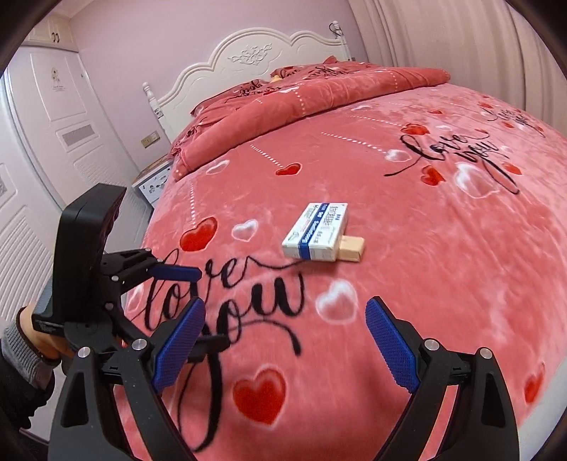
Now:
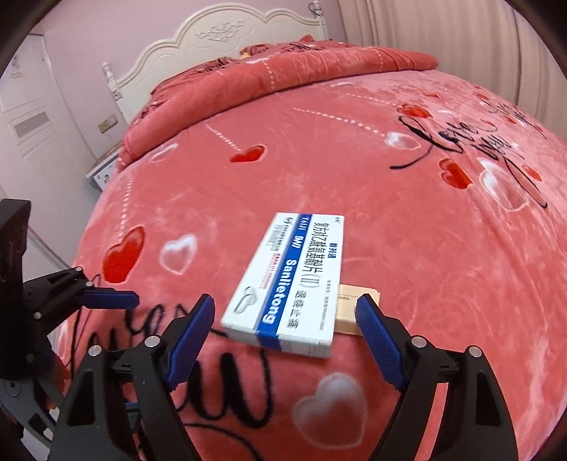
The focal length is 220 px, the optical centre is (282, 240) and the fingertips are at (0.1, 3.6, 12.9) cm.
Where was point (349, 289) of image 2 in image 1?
[347, 237]
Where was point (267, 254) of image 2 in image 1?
[303, 220]
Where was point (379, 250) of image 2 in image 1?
[367, 221]
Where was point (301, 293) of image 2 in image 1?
[320, 231]
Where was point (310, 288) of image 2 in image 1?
[325, 230]
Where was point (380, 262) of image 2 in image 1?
[367, 227]
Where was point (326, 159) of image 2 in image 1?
[342, 172]
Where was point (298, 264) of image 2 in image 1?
[320, 222]
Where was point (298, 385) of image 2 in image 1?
[319, 287]
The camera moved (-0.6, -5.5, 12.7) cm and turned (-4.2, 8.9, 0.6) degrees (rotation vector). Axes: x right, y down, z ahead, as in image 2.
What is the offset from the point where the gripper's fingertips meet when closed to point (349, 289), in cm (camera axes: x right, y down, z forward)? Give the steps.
Match in image 1: (347, 237)
Lens distortion: small
Corrected for the turn = (347, 237) rotated by (4.2, -8.9, -0.6) degrees = (311, 221)
Shift in y = 221 - 289 = -68 px
Pixels from centre = 221 - 240 = -19 px
Depth = (focal length × move down - pixels from centre × move ahead) / shift = (220 × (-5.5) - (-19) × 12.7) / (-68) = (-1210 - (-241.3)) / (-68) = -968.7 / (-68) = 14.2 cm
Right of the camera ≈ 4.5 cm
Down from the camera ≈ 3.3 cm
Offset = (right, down, depth) - fingertips = (4.5, 3.3, 14.2) - (0.1, 3.6, 12.9) = (4.4, -0.3, 1.3) cm
Between the fingers? maybe
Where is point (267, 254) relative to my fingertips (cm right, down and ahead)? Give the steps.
Match in image 1: (303, 220)
Lens distortion: small
Corrected for the turn = (303, 220) rotated by (4.2, -8.9, -0.6) degrees = (268, 204)
Shift in y = 204 - 254 = -50 px
Pixels from centre = 204 - 240 = -36 px
Depth = (focal length × move down - pixels from centre × move ahead) / shift = (220 × (-5.5) - (-36) × 12.7) / (-50) = (-1210 - (-457.2)) / (-50) = -752.8 / (-50) = 15.1 cm
Right of the camera = (x - centre x) × depth / focal length = (267 - 282) × 15.1 / 220 = -1.0 cm
Down from the camera = (y - centre y) × depth / focal length = (254 - 240) × 15.1 / 220 = 1.0 cm
Offset = (right, down, depth) - fingertips = (-1.0, 1.0, 15.1) - (0.1, 3.6, 12.9) = (-1.1, -2.6, 2.2) cm
Between the fingers? no
